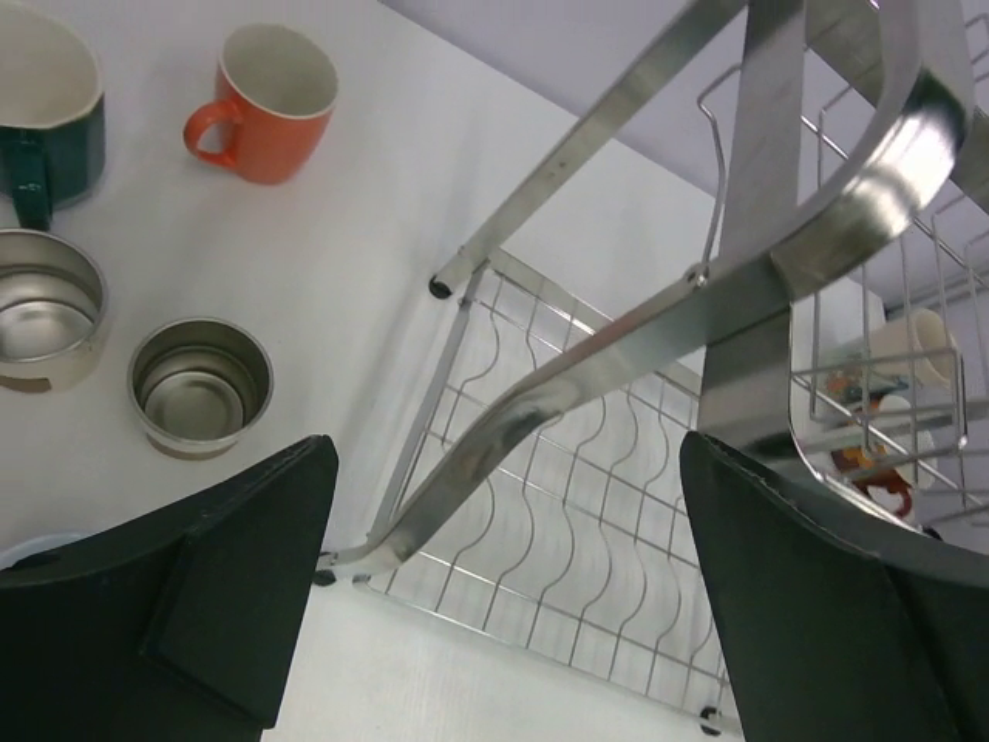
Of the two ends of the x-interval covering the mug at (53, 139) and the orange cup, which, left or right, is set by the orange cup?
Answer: Right.
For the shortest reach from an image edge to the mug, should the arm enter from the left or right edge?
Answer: Left.
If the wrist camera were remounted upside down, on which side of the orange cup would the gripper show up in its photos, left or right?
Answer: Left.
